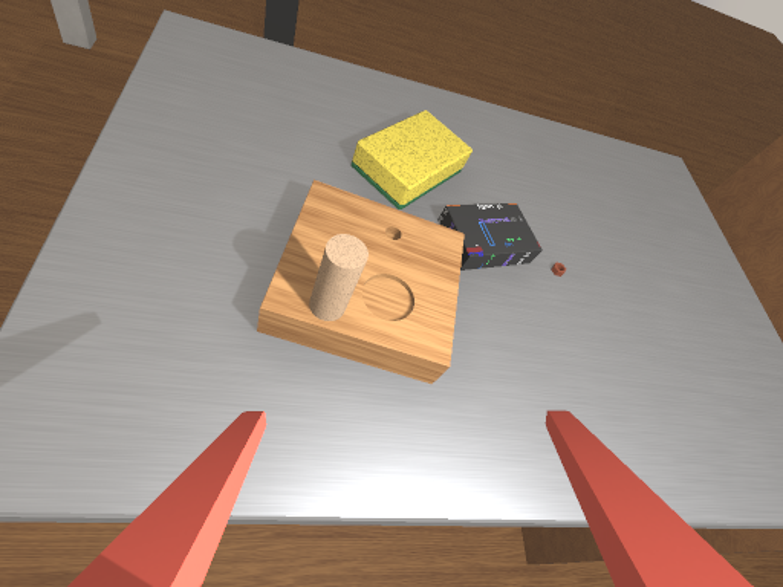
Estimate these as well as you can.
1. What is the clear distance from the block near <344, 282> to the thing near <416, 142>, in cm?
roughly 4 cm
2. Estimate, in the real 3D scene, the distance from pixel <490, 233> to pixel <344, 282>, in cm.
roughly 21 cm
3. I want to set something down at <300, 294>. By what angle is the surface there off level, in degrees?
roughly 1°
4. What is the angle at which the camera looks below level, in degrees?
roughly 53°
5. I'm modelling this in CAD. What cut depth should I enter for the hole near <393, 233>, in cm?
roughly 1 cm
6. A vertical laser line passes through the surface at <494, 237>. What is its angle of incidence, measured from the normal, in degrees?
roughly 0°
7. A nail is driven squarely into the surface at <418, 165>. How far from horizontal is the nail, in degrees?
roughly 90°
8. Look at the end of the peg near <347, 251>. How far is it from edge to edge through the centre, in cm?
roughly 3 cm
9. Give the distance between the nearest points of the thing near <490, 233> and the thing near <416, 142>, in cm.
roughly 3 cm
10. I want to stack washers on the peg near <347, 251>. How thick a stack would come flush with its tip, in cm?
roughly 7 cm
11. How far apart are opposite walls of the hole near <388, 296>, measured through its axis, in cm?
roughly 4 cm
